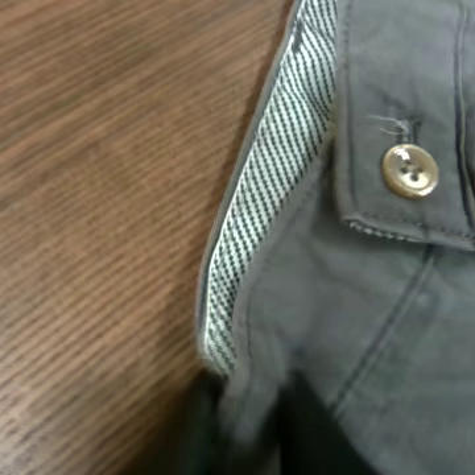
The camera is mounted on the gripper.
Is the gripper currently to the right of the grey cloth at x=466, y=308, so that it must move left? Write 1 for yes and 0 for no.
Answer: 0
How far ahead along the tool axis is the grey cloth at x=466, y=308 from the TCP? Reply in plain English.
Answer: For the fingertips to be even with the grey cloth at x=466, y=308, the arm must advance 3.1 centimetres.
